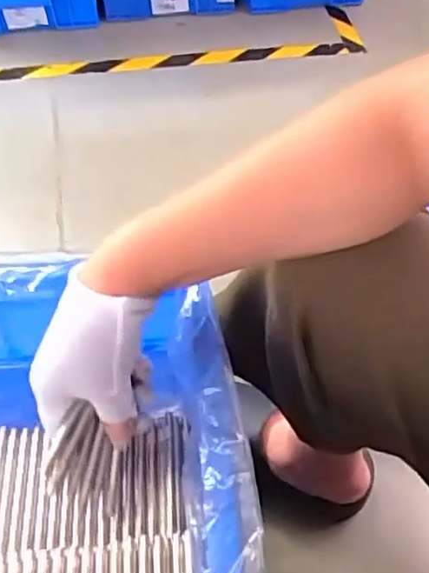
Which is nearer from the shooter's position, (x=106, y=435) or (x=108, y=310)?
(x=108, y=310)

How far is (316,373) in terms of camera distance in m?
0.45

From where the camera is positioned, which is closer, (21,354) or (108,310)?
(108,310)

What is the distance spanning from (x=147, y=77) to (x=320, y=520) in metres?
0.85

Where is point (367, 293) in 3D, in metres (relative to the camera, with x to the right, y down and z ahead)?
(0.099, 0.004, 0.412)

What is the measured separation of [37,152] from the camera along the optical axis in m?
1.18

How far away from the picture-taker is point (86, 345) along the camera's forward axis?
39.4cm

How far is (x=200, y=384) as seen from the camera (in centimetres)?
42.8

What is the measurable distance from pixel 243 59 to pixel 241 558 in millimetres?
1110

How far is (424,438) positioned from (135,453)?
0.644ft

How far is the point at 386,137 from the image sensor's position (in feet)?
1.21

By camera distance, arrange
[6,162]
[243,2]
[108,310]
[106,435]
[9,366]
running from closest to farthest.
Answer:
[108,310], [106,435], [9,366], [6,162], [243,2]

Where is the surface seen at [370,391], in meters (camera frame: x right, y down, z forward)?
(0.104, 0.070, 0.433)

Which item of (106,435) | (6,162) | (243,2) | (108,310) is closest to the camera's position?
(108,310)

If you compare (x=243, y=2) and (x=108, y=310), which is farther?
(x=243, y=2)

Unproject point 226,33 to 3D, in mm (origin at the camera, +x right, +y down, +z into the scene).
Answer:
(24, -536, 1335)

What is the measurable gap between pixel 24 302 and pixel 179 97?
801 millimetres

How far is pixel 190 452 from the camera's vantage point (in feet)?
1.40

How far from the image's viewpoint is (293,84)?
1.26 m

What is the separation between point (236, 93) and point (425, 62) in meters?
0.91

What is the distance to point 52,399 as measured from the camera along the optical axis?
42.5 centimetres

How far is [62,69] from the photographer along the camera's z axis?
4.065ft

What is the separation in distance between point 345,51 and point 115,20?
486mm
